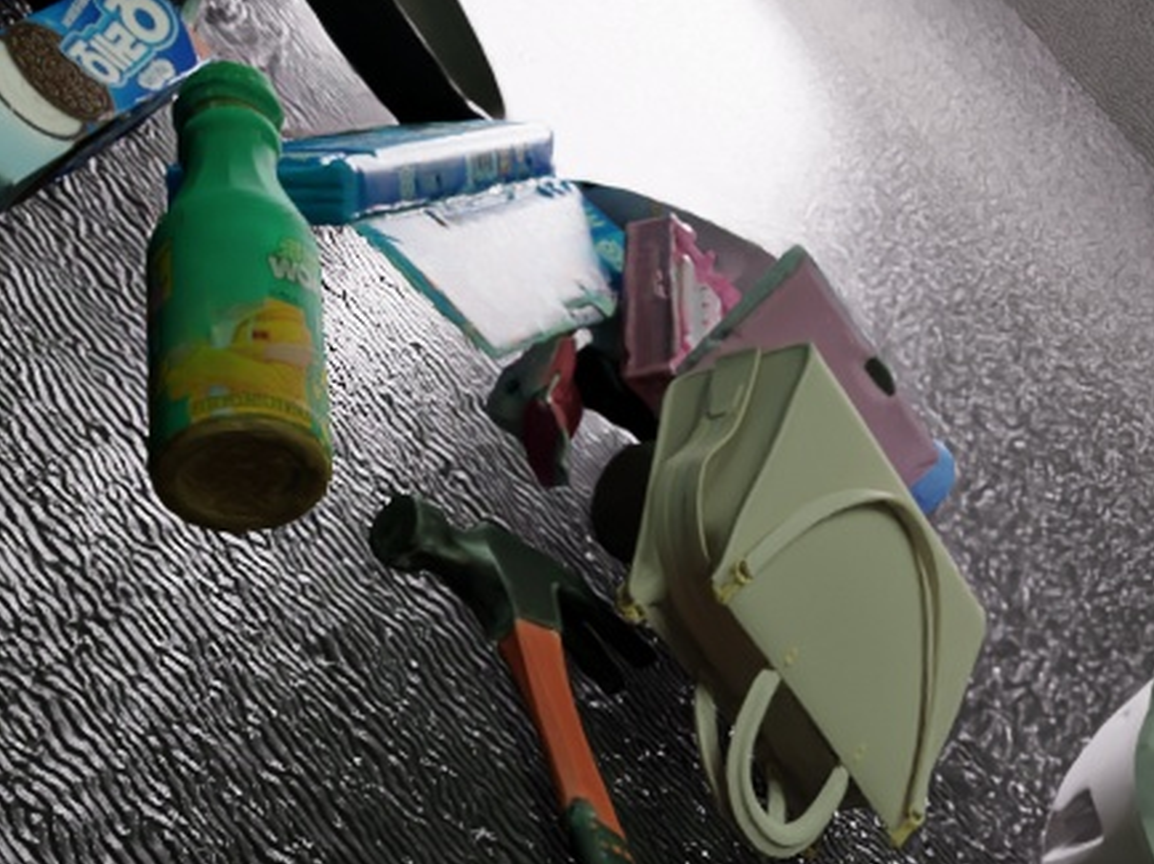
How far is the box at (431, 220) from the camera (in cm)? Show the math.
Edges: (304, 220), (595, 223)
Real size ≈ 13.4 cm
Size in the image = sqrt((595 - 304)^2 + (223 - 220)^2) = 291 px
Focal length ≈ 2440 px
Depth = focal length * real size / size in the image = 2440 * 13.4 / 291 = 112.4 cm
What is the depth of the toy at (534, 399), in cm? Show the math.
Edges: (555, 336), (553, 487)
Real size ≈ 7.0 cm
Size in the image = sqrt((555 - 553)^2 + (487 - 336)^2) = 151 px
Depth = focal length * real size / size in the image = 2440 * 7.0 / 151 = 113.1 cm
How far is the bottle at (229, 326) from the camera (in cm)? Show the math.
Edges: (218, 60), (244, 534)
Real size ≈ 18.4 cm
Size in the image = sqrt((244 - 218)^2 + (534 - 60)^2) = 475 px
Depth = focal length * real size / size in the image = 2440 * 18.4 / 475 = 94.5 cm
